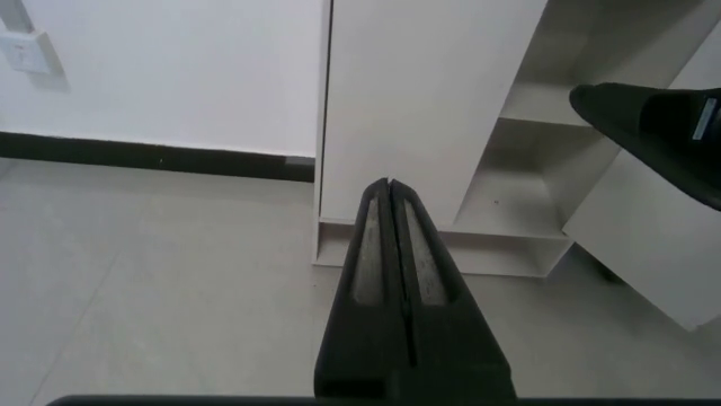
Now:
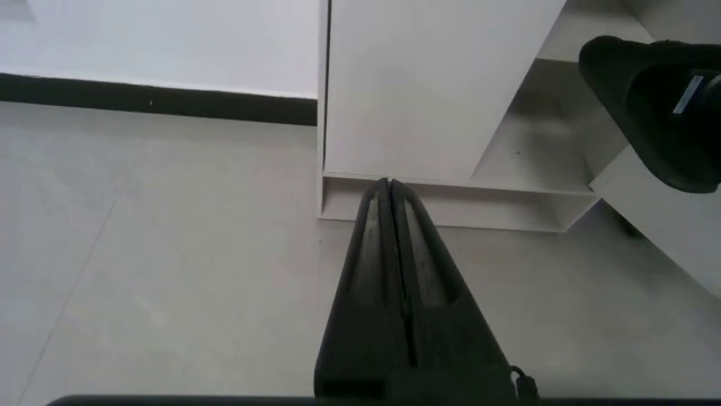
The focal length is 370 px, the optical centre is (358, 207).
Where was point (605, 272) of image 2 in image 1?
[588, 315]
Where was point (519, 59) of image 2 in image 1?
[486, 117]
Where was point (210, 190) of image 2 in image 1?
[211, 238]
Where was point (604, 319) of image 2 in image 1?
[591, 360]
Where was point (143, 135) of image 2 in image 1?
[151, 190]
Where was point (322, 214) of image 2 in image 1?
[317, 260]
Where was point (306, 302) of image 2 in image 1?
[301, 344]
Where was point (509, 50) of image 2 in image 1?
[477, 109]
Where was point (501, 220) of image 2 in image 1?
[486, 266]
